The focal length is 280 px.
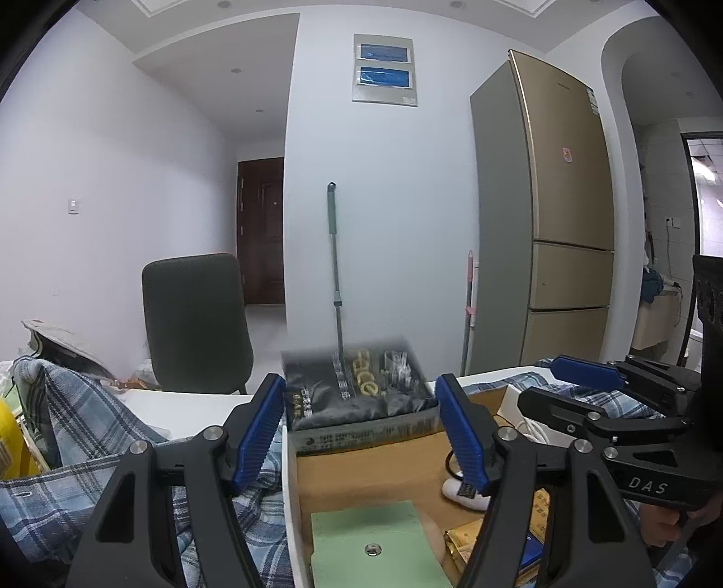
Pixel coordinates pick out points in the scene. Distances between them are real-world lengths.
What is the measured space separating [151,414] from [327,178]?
1187 mm

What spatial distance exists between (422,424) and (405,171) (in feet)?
4.281

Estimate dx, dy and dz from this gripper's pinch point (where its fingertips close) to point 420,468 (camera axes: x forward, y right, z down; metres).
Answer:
(0.080, 0.052, 0.108)

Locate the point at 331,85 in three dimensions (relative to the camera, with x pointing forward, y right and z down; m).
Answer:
(1.071, -0.149, -1.104)

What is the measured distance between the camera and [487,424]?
79 mm

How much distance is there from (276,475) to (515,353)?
1052mm

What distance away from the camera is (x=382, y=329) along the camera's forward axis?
53.52 inches

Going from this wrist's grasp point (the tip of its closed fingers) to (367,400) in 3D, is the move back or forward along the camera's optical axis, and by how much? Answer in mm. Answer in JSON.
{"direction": "back", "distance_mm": 23}

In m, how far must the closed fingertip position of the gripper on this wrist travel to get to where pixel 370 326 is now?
1.222

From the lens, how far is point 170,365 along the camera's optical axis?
0.788m

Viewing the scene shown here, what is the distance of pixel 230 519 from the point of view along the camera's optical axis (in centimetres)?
4.2

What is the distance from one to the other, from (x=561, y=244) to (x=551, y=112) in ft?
1.768

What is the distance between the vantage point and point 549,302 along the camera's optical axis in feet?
2.831

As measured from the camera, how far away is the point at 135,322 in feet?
5.082

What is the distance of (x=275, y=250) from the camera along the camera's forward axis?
146.57 inches

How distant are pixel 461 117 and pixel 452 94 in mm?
154

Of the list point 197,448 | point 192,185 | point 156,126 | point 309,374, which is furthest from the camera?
point 192,185

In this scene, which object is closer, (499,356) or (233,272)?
(233,272)

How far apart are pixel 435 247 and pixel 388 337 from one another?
49.8cm

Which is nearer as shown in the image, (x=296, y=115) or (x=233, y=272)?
(x=233, y=272)

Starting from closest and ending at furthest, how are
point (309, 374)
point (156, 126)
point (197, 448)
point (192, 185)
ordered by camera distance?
point (197, 448), point (309, 374), point (156, 126), point (192, 185)

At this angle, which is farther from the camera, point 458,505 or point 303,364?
point 458,505

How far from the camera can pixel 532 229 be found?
0.832 meters

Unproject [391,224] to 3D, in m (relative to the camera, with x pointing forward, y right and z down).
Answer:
(1.257, 0.141, -0.380)

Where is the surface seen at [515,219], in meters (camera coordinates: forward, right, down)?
(0.939, 0.607, -0.338)

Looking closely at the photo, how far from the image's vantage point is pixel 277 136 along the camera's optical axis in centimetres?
329.8

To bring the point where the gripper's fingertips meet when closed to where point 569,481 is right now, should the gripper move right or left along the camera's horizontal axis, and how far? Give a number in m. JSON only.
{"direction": "right", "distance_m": 0.059}
